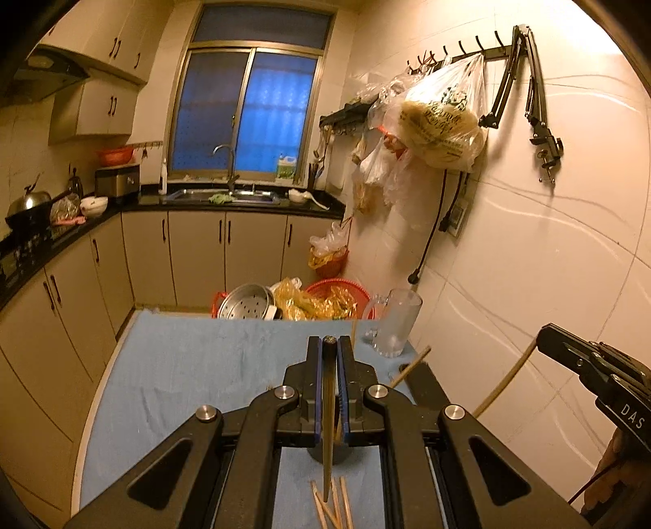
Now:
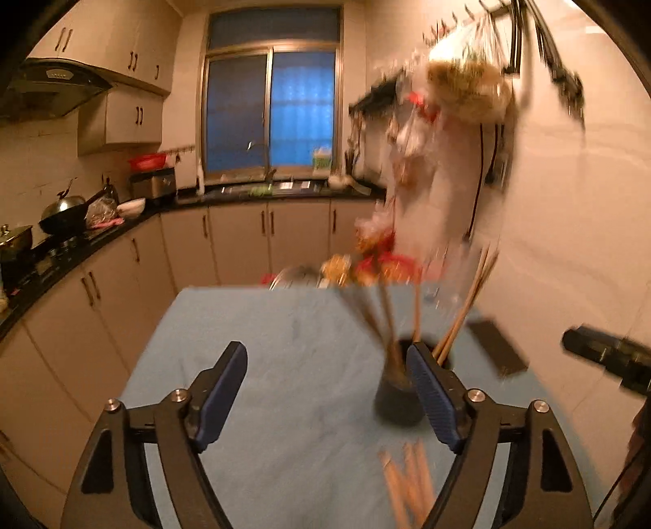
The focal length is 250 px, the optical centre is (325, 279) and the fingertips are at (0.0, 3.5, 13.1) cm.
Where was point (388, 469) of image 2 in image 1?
[316, 496]
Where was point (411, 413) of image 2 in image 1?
[338, 455]
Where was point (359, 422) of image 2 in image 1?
[295, 457]
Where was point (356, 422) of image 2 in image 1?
[292, 457]
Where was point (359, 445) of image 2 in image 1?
[292, 476]
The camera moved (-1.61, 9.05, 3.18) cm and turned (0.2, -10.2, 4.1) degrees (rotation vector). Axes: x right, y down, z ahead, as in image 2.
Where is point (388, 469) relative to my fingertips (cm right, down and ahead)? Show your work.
Match in image 1: (316, 496)
Lens distortion: too large to triangulate
Depth ≈ 21.8 cm
Right of the camera ≈ 7.3 cm
Down from the camera ≈ 21.8 cm
Offset = (right, down, depth) - fingertips = (7.3, 21.8, 21.8) - (0.0, 3.5, 13.1) = (7.3, 18.3, 8.7) cm
Is that point where the fingertips would close? no
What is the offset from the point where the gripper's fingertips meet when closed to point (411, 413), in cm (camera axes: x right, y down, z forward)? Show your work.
Match in image 1: (338, 455)
Lens distortion: too large to triangulate
Depth ≈ 25.7 cm
Right of the camera ≈ 10.3 cm
Down from the camera ≈ 16.2 cm
Offset = (right, down, depth) - fingertips = (10.3, 16.2, 25.7) - (0.0, 3.5, 13.1) = (10.3, 12.7, 12.6) cm
Is that point where the fingertips would close? no
